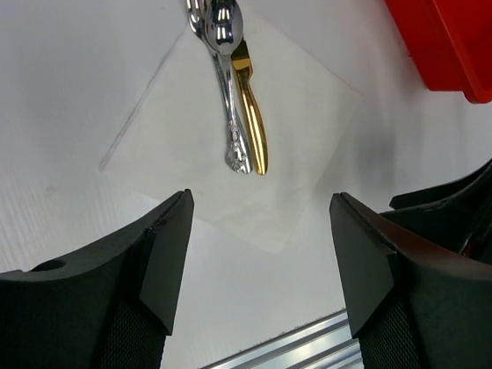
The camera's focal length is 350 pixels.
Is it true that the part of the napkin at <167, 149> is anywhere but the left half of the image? no
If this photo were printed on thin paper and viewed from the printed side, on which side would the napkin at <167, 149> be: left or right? left
